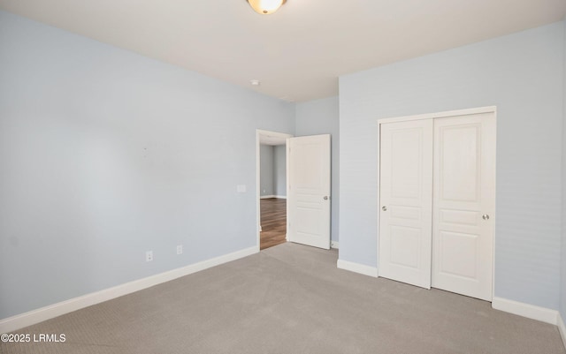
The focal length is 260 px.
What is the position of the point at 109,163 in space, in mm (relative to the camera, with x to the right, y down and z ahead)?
(-1936, -148, 2924)

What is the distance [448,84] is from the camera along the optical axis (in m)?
3.03

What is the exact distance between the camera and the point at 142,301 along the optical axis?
2.88 meters

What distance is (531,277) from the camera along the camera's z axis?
2.57 m

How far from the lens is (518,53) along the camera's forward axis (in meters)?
2.63

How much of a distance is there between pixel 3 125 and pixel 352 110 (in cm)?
377

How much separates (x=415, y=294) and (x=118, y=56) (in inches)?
173

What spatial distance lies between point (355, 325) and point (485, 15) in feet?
10.00

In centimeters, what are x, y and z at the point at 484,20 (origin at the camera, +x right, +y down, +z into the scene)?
(185, -144, 242)

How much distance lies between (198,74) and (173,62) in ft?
1.39

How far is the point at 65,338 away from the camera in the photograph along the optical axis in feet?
7.37

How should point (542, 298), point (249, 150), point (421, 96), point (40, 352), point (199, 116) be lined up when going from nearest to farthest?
point (40, 352), point (542, 298), point (421, 96), point (199, 116), point (249, 150)

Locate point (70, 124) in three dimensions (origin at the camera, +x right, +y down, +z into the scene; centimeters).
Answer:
(-216, -53, 266)

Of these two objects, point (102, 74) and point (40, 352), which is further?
point (102, 74)

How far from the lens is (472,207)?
2971mm

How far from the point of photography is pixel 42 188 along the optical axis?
250cm

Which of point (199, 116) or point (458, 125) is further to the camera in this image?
point (199, 116)

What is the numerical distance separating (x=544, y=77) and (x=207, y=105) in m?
3.87

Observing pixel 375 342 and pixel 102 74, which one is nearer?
pixel 375 342

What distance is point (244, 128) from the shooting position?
14.5ft

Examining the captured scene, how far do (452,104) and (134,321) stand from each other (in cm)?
405

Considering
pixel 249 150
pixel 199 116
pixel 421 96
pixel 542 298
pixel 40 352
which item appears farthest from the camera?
pixel 249 150

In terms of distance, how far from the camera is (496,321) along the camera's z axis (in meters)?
2.50
